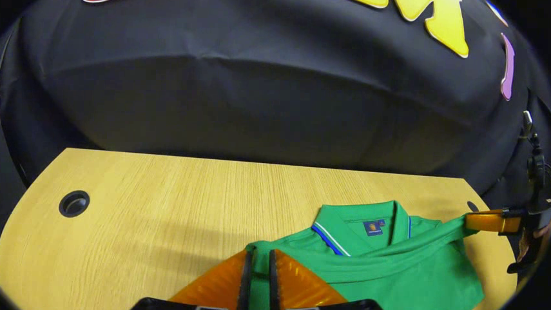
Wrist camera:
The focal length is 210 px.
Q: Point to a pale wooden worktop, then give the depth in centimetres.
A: x=166, y=219, 21 centimetres
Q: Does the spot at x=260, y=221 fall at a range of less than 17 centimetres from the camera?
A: no
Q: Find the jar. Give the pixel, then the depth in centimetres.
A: no jar visible
